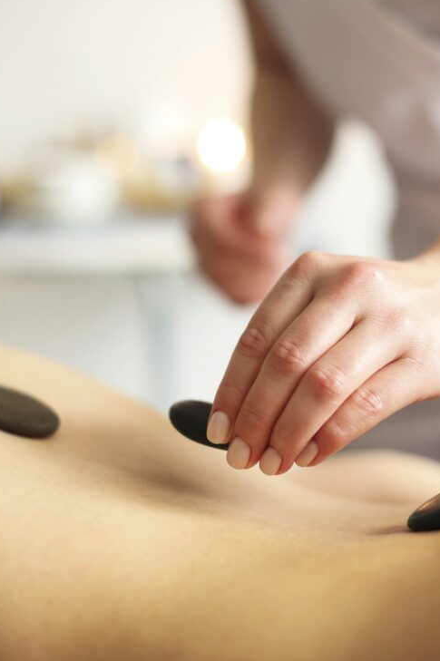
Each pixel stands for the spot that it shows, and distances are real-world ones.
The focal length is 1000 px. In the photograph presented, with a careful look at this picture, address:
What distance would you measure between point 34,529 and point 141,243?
1.72 m

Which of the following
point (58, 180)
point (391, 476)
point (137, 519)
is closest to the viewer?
point (137, 519)

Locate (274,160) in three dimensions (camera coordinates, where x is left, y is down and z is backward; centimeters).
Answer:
(-7, -21, -126)

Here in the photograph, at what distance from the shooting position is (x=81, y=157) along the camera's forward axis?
2664 millimetres

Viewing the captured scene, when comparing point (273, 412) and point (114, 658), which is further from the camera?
point (273, 412)

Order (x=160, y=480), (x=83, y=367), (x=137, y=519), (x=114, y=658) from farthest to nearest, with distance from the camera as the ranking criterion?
(x=83, y=367) → (x=160, y=480) → (x=137, y=519) → (x=114, y=658)

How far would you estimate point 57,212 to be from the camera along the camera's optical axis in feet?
8.10

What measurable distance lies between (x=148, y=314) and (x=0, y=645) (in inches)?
74.7

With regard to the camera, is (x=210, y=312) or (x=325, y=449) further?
(x=210, y=312)

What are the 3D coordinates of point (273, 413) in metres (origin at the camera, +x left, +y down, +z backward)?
(-0.03, 0.04, -0.51)

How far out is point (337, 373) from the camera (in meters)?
0.50

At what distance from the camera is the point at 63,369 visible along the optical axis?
756 mm

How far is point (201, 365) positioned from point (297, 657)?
2642 mm

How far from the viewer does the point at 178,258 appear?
7.15 feet

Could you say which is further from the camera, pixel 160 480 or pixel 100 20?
pixel 100 20

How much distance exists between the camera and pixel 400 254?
113 cm

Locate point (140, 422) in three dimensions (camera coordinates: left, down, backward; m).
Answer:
(0.06, 0.06, -0.69)

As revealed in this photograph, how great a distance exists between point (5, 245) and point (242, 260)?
1.18m

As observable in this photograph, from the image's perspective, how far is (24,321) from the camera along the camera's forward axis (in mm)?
2920

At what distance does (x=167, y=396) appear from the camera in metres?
2.46

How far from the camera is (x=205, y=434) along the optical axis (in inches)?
22.5

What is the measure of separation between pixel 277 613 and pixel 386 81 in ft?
2.46

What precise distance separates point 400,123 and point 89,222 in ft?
4.84
